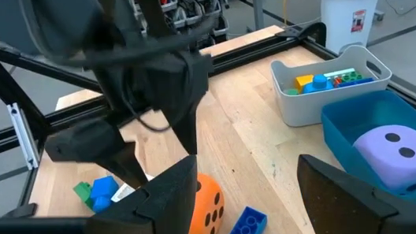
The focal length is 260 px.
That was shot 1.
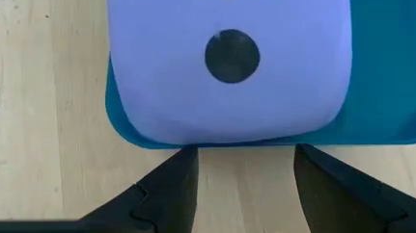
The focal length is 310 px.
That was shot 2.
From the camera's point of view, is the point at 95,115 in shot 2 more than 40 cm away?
no
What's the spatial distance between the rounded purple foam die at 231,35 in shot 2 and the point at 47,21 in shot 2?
15.5 cm
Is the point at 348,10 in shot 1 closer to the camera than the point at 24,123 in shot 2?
no
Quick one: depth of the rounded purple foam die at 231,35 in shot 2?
8.8 cm
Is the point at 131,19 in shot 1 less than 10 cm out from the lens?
no
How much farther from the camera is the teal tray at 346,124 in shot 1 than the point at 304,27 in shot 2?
35.3 cm
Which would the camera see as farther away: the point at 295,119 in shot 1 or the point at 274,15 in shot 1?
the point at 274,15 in shot 1
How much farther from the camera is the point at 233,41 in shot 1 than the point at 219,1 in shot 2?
75.3 cm
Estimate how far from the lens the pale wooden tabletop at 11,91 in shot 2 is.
18.3 cm
